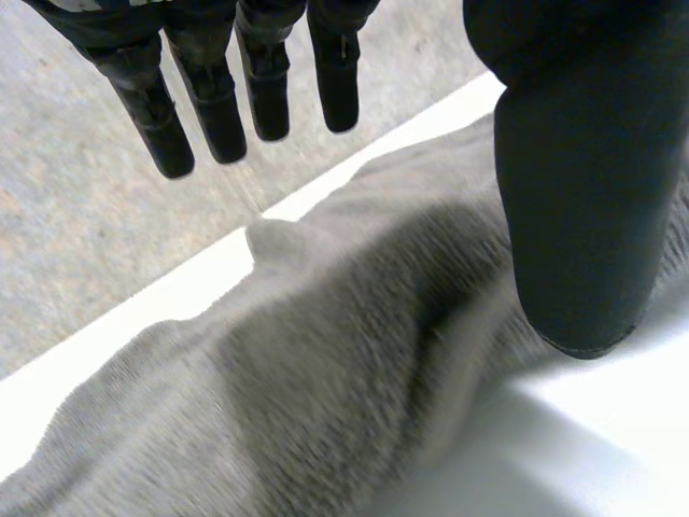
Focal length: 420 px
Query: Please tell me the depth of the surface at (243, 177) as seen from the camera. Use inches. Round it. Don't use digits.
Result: Twenty-six inches
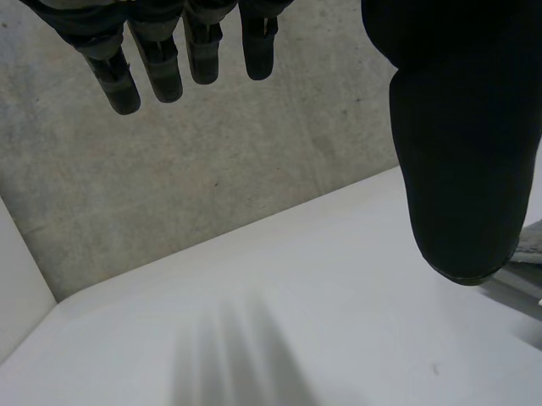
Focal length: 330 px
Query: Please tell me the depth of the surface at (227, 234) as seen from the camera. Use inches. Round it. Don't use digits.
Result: Twenty-six inches
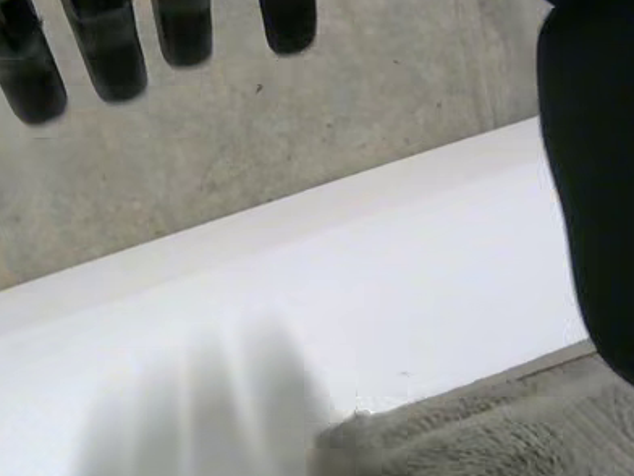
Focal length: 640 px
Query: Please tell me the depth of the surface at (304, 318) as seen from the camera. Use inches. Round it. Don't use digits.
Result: Thirteen inches
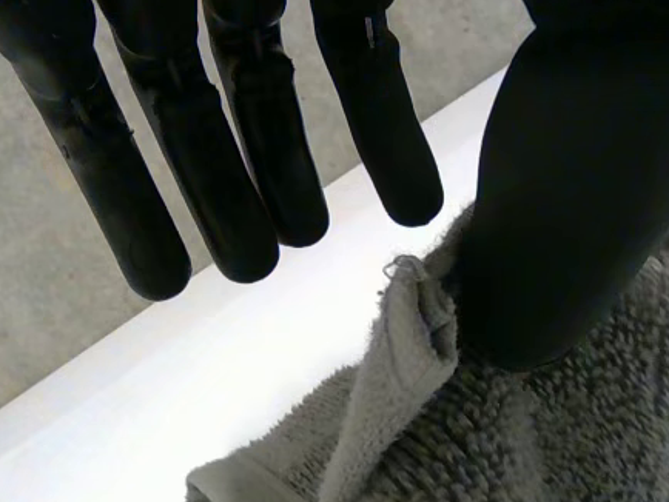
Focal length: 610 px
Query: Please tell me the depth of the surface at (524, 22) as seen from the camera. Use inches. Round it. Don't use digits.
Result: Twenty-six inches
